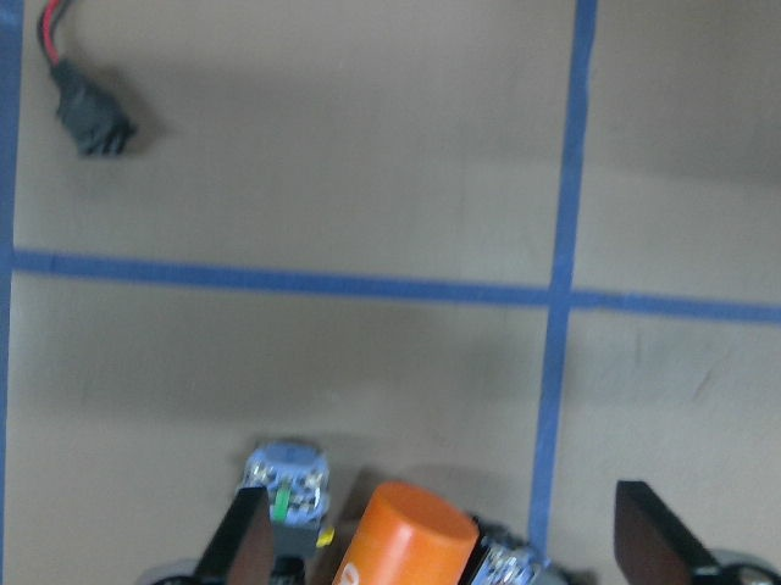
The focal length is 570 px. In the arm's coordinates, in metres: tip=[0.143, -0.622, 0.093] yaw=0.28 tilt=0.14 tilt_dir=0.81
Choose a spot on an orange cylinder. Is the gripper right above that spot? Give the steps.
Orange cylinder: pixel (413, 539)
Going straight down, the gripper lands at: (398, 413)
Gap right in the picture: about -0.001 m
Gap up in the picture: about -0.036 m
Picture right, in the arm's axes = (cos(yaw), sin(yaw)) = (cos(0.28), sin(0.28)) = (0.961, 0.276)
Picture up, in the arm's axes = (-sin(yaw), cos(yaw)) = (-0.276, 0.961)
Move = gap right * picture right + gap up * picture up = -0.001 * (0.961, 0.276) + (-0.036) * (-0.276, 0.961) = (0.009, -0.035) m
Target = tip + move = (0.143, -0.622) + (0.009, -0.035) = (0.152, -0.657) m
Distance to move = sqrt(0.009^2 + (-0.035)^2) = 0.036 m
Lined up (within 0.02 m)? 0.036 >= 0.02, so no
